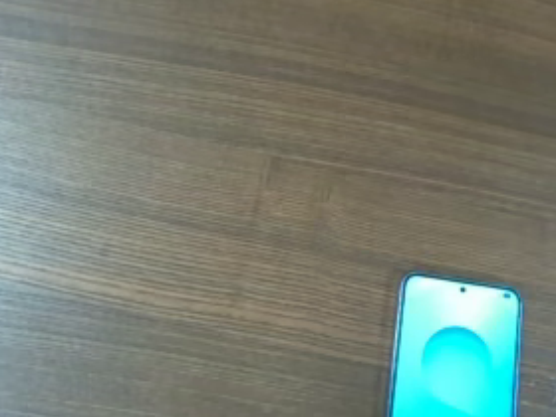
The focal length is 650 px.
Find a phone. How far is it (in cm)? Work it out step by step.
Pixel: (455, 352)
Endpoints: (390, 396), (515, 405)
Span in pixels = sqrt((515 - 390)^2 + (405 - 396)^2) = 125 px
Physical span ≈ 7.0 cm
Distance = focal length * physical span / span in pixels = 650 * 7.0 / 125 = 36.4 cm
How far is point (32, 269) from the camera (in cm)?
34.5
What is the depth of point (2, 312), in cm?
33.8
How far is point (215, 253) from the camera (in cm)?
36.0
